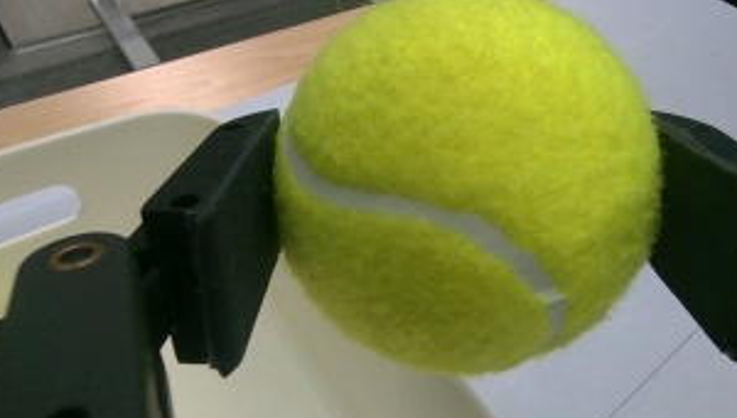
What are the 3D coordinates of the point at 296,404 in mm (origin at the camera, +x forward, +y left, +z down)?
(242, 31, 86)

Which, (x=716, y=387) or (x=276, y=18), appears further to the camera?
(x=276, y=18)

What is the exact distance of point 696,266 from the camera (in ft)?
0.277

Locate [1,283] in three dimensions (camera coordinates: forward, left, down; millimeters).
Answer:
(239, 152, 31)

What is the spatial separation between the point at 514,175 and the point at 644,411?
0.225m

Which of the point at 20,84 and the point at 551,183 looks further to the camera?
the point at 20,84

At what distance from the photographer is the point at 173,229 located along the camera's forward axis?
7.7 centimetres

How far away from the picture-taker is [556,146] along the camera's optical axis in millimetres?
75

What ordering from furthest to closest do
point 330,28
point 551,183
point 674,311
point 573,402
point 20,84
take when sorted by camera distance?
point 20,84
point 330,28
point 674,311
point 573,402
point 551,183

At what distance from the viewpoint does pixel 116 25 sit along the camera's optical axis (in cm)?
157.7

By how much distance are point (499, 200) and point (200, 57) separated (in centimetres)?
43.1

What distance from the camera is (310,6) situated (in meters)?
1.796

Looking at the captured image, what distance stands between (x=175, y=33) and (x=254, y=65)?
1.351m

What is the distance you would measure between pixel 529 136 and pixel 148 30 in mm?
1793

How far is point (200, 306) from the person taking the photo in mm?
81

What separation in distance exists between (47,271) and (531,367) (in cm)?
23.0

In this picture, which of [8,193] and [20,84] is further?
[20,84]

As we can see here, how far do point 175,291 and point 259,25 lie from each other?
175.1 centimetres

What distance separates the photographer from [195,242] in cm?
7.7

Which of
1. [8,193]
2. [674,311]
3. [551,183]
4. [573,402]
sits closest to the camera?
[551,183]

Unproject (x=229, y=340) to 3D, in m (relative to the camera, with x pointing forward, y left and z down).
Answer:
(0.085, 0.021, 0.020)

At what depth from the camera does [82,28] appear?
5.370 feet

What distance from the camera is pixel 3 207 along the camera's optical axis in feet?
0.990
